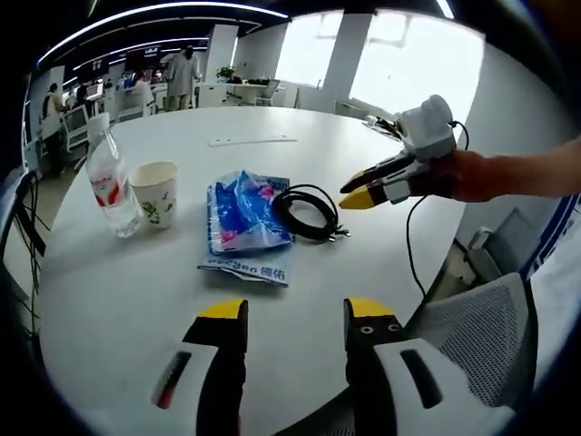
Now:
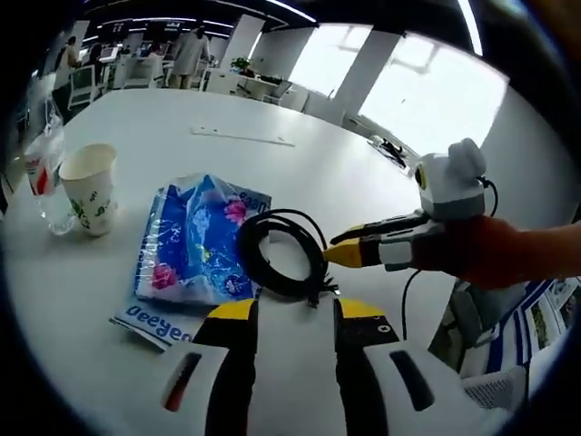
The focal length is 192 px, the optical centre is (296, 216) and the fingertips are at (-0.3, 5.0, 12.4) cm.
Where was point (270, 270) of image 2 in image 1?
[299, 223]
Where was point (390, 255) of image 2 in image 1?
[394, 193]
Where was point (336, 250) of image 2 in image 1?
[352, 198]
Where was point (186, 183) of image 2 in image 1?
[228, 179]
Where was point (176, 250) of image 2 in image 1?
[234, 219]
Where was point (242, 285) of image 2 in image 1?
[283, 234]
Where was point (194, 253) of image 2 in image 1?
[251, 215]
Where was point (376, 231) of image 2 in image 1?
[376, 175]
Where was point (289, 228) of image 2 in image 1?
[305, 197]
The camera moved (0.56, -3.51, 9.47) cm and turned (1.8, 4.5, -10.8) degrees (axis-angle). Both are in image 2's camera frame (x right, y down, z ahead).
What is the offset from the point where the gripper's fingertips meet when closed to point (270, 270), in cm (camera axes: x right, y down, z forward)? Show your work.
Match in image 1: (299, 223)
Lens distortion: small
With the camera's turn undone = (299, 223) rotated by (-1.8, -4.5, 10.8) degrees = (282, 228)
Parallax in y = 228 − 270 = -42 px
Pixels from centre = 228 − 216 = 12 px
Depth = (focal length × move down − pixels from centre × move ahead) ÷ parallax = (192 × (-3.51) − 12 × 9.47) ÷ (-42) = (-673.92 − 113.64) ÷ (-42) = -787.56 ÷ (-42) = 18.8 cm
Right of the camera ≈ -2.7 cm
Down from the camera ≈ 5.4 cm
From the fingertips = (right, down, depth) − fingertips = (-2.7, 5.4, 18.8) − (-0.3, 5.0, 12.4) = (-2.4, 0.4, 6.4) cm
Would closing now pinch that exact spot? no
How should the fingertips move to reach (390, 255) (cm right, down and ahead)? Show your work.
Match in image 1: (394, 193)
Lens distortion: too large to triangulate
Depth ≈ 16.2 cm
Right of the camera ≈ 8.9 cm
Down from the camera ≈ 3.7 cm
From the fingertips = (right, down, depth) − fingertips = (8.9, 3.7, 16.2) − (-0.3, 5.0, 12.4) = (9.2, -1.3, 3.8) cm
Would closing now pinch that exact spot? no
